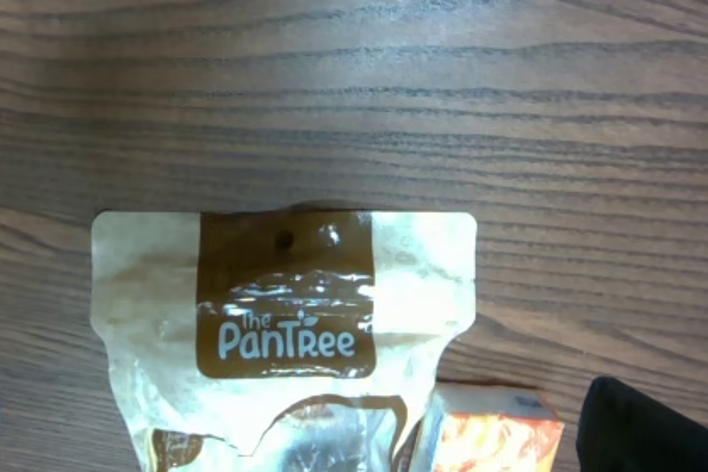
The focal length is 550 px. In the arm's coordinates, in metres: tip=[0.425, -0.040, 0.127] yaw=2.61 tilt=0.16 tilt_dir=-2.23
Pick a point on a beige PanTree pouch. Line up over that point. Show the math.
Beige PanTree pouch: at (279, 316)
Where the gripper would land: (270, 202)
Gap right in the picture ~ 0.004 m
Gap up in the picture ~ -0.040 m
Picture right, in the arm's axes = (cos(yaw), sin(yaw)) = (cos(2.61), sin(2.61)) = (-0.862, 0.507)
Picture up, in the arm's axes = (-sin(yaw), cos(yaw)) = (-0.507, -0.862)
Move = gap right * picture right + gap up * picture up = 0.004 * (-0.862, 0.507) + (-0.040) * (-0.507, -0.862) = (0.017, 0.037) m
New position = tip + move = (0.425, -0.040) + (0.017, 0.037) = (0.442, -0.003) m
Length of the move = sqrt(0.017**2 + 0.037**2) = 0.041 m
Already lined up (within 0.02 m)? 0.041 >= 0.02, so no
